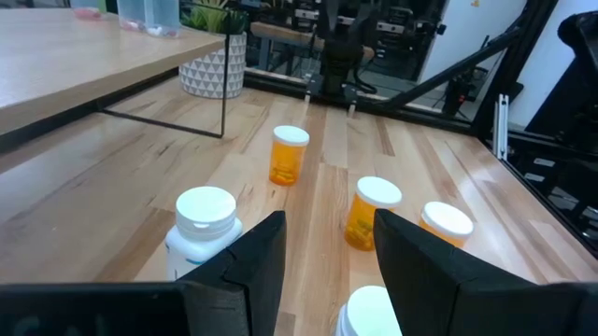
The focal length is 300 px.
To make 'the white bottle seen at (206, 230) is ___ the camera than the orange white-capped bottle seen at (291, 138)' false, which would you put in the blank, farther from or closer to?
=> Farther from
Of the statements the orange white-capped bottle seen at (291, 138) is nearer or the white bottle seen at (206, 230) is nearer, regarding closeness to the lens, which one holds?
=> The white bottle is nearer
Which way should the gripper move sideways to bump into the white bottle seen at (206, 230), right or left, from the camera's view?
=> Left
